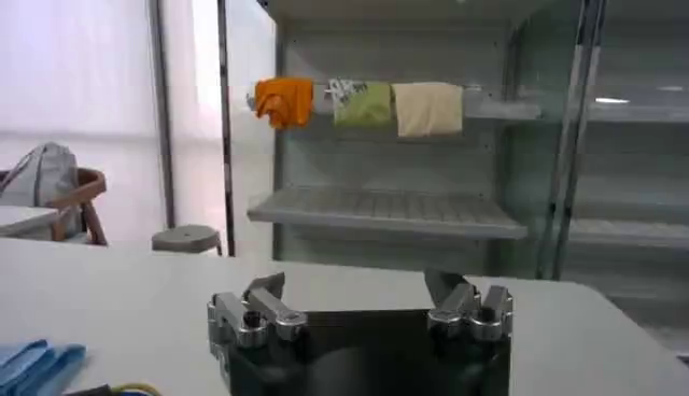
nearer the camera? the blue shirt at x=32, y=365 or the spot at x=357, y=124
blue shirt at x=32, y=365

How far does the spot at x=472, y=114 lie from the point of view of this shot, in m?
1.067

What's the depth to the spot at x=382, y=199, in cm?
139.8

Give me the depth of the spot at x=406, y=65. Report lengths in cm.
141.8

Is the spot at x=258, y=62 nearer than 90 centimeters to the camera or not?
no

